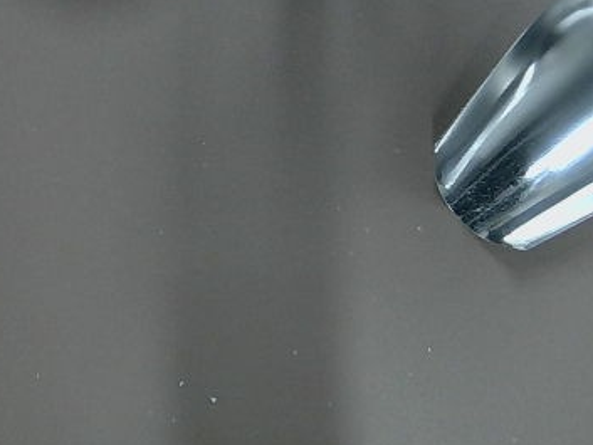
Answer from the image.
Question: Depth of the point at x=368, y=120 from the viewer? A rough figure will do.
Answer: 0.42 m

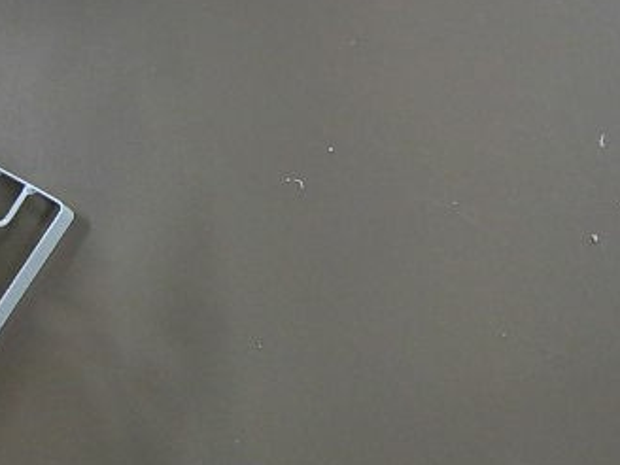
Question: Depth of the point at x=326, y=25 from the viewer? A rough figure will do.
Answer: 0.51 m

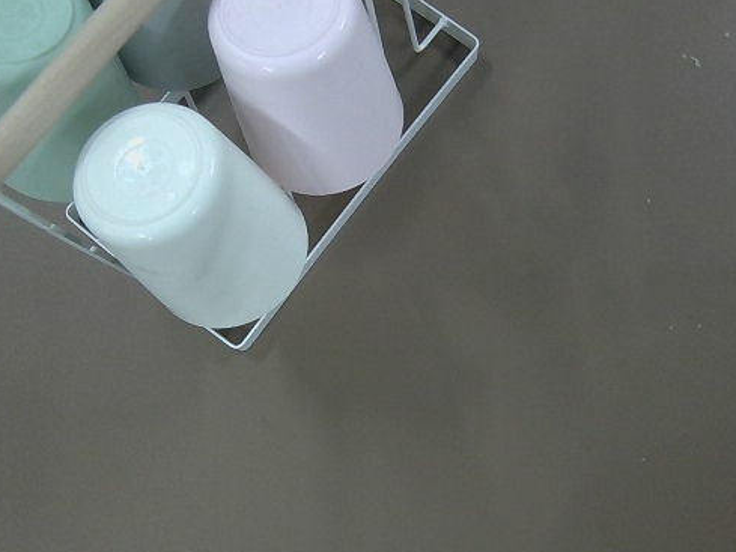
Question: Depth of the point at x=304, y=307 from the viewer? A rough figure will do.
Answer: 0.40 m

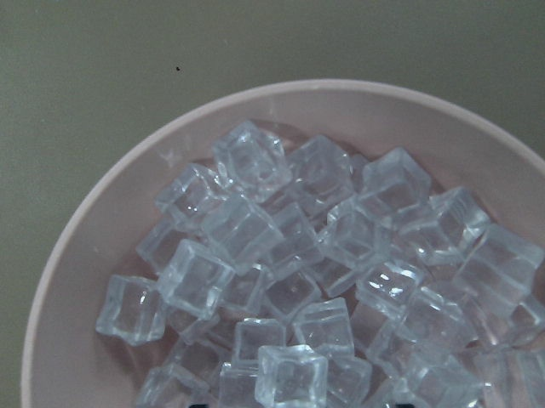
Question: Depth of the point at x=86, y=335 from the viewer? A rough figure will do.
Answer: 0.16 m

